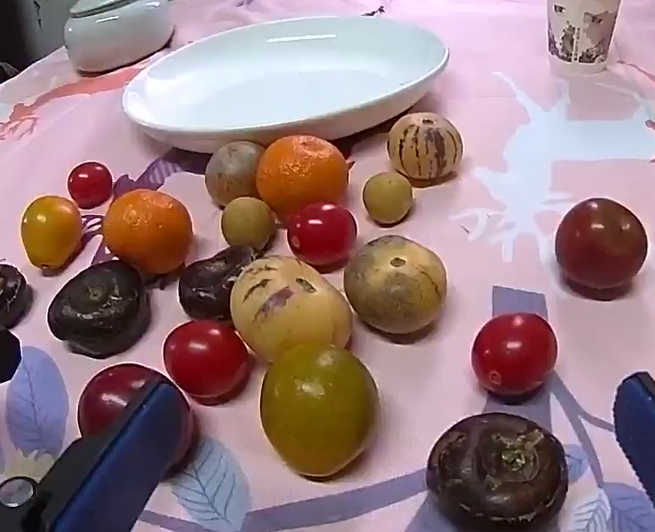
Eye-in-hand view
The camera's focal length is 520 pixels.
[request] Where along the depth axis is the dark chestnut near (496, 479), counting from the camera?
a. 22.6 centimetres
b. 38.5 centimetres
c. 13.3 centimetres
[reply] c
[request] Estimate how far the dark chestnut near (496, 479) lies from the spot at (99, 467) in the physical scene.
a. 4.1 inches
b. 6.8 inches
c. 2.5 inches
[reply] a
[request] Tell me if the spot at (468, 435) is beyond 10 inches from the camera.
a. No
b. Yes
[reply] a
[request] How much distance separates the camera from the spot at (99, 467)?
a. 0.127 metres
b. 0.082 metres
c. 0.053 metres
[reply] b
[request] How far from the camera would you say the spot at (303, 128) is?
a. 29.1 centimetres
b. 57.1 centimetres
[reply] a
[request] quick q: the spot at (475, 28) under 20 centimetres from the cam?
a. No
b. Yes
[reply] a
